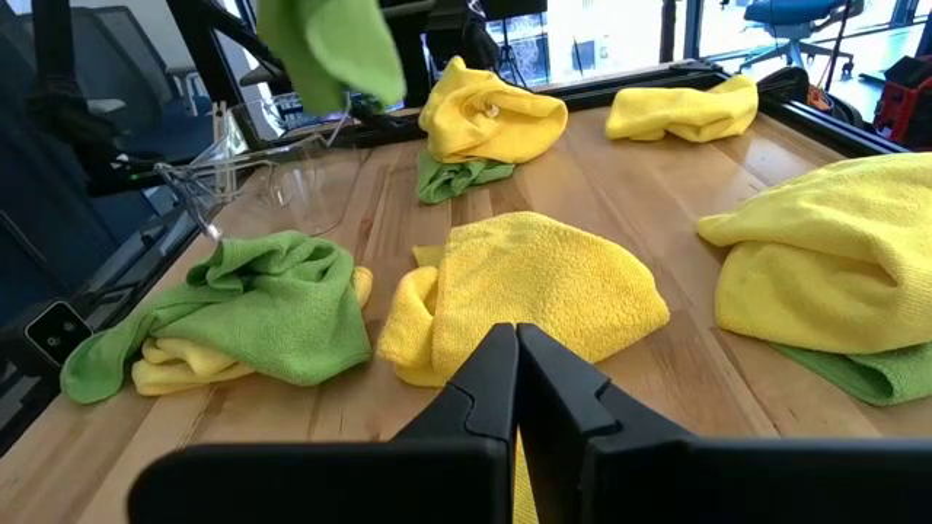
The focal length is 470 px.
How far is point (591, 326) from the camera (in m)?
0.288
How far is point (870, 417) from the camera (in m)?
0.247
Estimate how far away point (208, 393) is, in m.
0.343
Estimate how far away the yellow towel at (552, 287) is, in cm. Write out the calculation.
Real size ≈ 17.0 cm
Opposite edges: (390, 313), (648, 272)
Size in the image = √((648 - 390)² + (313 - 272)²) = 261 px
Distance from the camera = focal length × real size / size in the image = 470 × 17.0 / 261 = 30.6 cm
